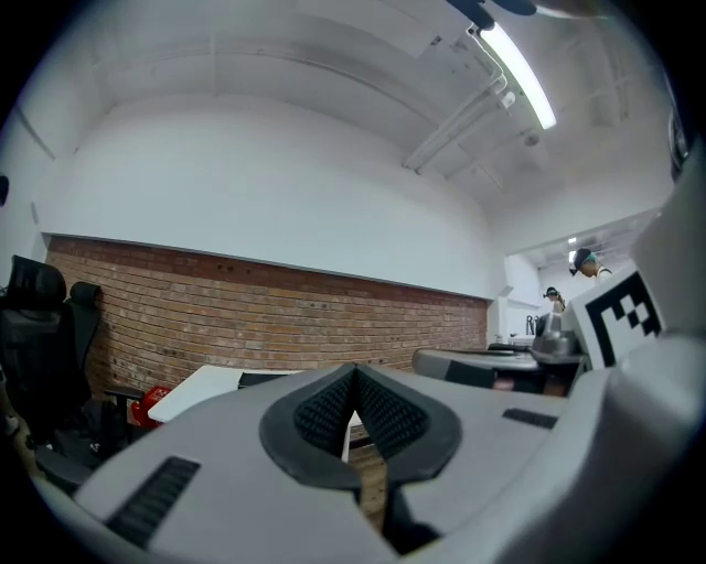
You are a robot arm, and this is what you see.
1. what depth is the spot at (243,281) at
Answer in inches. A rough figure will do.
38 inches.
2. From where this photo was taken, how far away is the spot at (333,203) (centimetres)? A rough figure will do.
117 centimetres.
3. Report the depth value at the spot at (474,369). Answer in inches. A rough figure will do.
4 inches.
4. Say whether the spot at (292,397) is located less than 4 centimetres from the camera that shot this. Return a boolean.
False
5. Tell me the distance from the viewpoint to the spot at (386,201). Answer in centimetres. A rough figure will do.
140 centimetres.
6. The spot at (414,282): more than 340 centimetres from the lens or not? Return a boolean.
False
